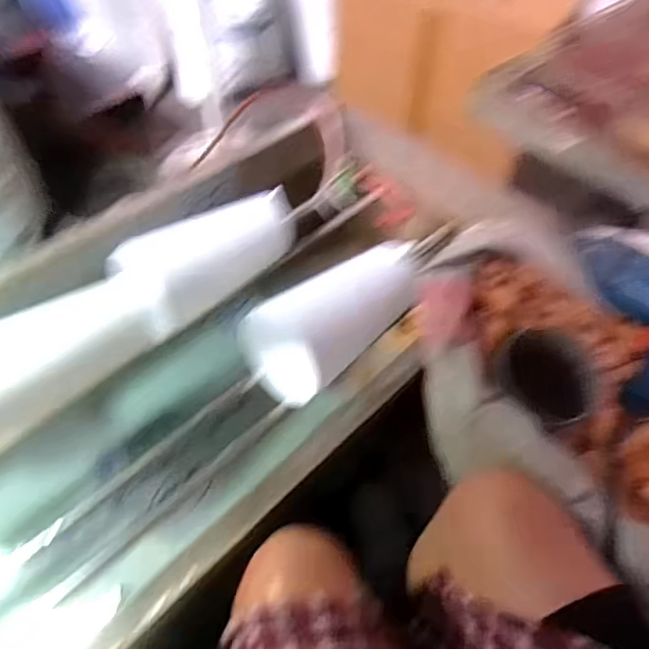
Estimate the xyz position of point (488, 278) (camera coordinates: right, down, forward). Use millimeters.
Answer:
(195, -55, 643)

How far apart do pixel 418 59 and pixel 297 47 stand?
95.0cm

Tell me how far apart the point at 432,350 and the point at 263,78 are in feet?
5.633

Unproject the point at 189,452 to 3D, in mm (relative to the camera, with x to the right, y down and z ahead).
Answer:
(-206, 196, 825)

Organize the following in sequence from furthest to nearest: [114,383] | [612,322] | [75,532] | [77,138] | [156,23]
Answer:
[156,23] > [77,138] > [114,383] > [75,532] > [612,322]

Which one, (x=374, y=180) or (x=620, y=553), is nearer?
(x=620, y=553)

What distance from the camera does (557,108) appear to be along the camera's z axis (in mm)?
724

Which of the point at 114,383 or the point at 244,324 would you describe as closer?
the point at 244,324

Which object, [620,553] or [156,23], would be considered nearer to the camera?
[620,553]

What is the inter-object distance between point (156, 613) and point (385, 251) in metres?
0.526

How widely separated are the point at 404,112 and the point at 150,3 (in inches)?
42.45

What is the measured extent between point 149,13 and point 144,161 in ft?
1.656

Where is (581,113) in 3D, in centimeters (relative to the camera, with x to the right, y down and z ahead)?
(34.0, -27.9, 71.4)

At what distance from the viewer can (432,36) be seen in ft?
3.458

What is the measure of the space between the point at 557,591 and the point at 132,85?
1.666 metres

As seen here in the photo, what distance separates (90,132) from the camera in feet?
5.055

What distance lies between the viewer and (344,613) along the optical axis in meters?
0.422

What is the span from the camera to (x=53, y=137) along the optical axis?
1.464 meters

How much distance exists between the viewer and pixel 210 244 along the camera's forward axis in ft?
2.456

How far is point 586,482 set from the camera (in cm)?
48.6

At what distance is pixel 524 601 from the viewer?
0.457m

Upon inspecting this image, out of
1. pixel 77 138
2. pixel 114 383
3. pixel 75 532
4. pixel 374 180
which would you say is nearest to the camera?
pixel 75 532

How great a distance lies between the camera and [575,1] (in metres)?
1.054
